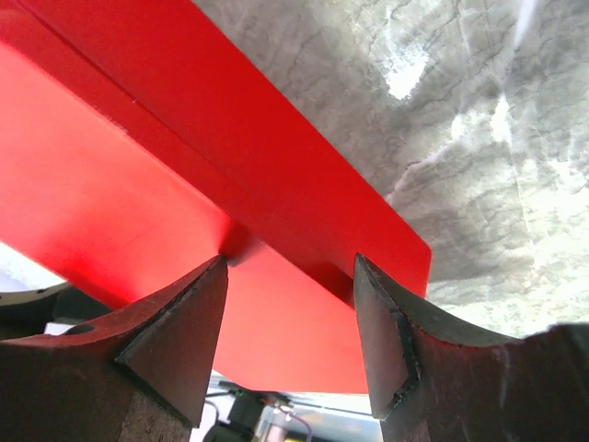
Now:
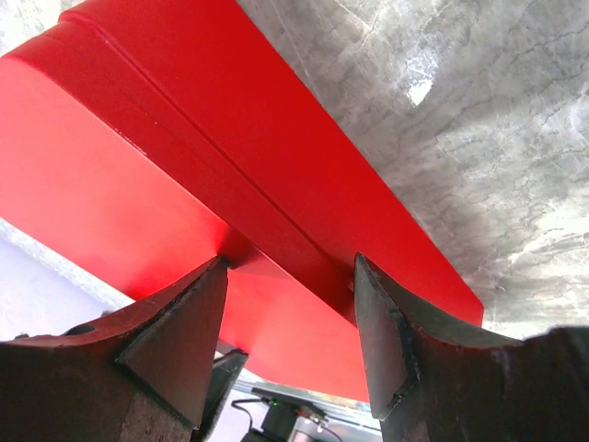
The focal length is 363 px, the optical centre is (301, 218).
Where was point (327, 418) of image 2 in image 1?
[291, 404]
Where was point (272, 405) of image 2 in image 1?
[238, 396]
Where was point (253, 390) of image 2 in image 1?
[220, 384]
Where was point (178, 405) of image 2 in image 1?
on the gripper
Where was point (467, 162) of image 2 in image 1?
[321, 100]
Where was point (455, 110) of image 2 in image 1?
[295, 47]
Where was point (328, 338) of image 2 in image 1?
hidden
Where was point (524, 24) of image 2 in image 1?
out of view
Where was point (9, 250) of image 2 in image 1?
out of view
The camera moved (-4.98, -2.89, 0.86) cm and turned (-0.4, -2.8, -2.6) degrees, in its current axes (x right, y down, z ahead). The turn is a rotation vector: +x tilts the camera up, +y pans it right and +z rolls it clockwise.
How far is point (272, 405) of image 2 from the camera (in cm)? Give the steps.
Match in image 1: (238, 396)
Lens distortion: small
Corrected for the turn = (238, 396) rotated by (0.4, 2.8, 2.6) degrees = (248, 389)
Disparity in x = 248 - 272 = -24 px
Pixels from centre = 248 - 301 = -53 px
Depth = (focal length * move right - pixels from centre * move ahead) / disparity = (363 * (-4.98) - (-53) * 0.86) / (-24) = (-1807.74 - (-45.58)) / (-24) = -1762.16 / (-24) = 73.4 cm
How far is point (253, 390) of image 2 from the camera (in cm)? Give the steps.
Match in image 1: (220, 384)
Lens distortion: small
Corrected for the turn = (220, 384) rotated by (0.4, 2.8, 2.6) degrees = (231, 376)
Disparity in x = 231 - 253 = -22 px
Pixels from centre = 231 - 301 = -70 px
Depth = (focal length * move right - pixels from centre * move ahead) / disparity = (363 * (-4.98) - (-70) * 0.86) / (-22) = (-1807.74 - (-60.2)) / (-22) = -1747.54 / (-22) = 79.4 cm
